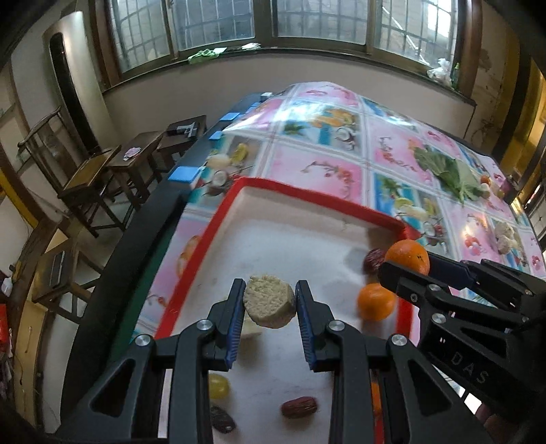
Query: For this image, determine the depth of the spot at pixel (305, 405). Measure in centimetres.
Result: 11.6
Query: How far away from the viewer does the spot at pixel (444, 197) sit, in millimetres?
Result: 260
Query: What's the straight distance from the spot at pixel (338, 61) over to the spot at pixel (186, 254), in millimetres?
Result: 1166
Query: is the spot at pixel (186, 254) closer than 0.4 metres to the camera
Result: Yes
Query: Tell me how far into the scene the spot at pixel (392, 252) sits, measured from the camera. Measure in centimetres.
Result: 13.6
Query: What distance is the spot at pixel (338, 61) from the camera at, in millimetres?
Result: 795
